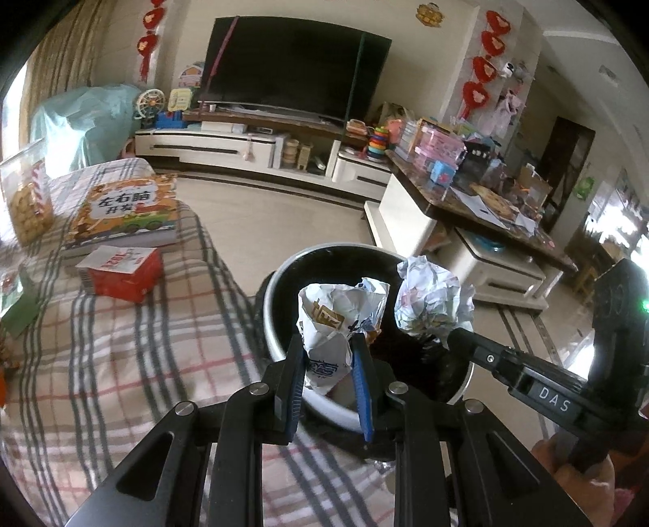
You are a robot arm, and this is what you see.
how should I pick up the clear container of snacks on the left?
gently, keep it upright
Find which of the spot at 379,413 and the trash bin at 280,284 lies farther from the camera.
trash bin at 280,284
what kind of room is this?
a home living room
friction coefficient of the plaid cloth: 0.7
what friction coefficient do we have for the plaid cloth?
The plaid cloth's friction coefficient is 0.7.
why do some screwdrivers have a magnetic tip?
It holds steel screws on the tip so they don't drop while you're lining them up.
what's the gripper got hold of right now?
a crumpled, shiny wrapper
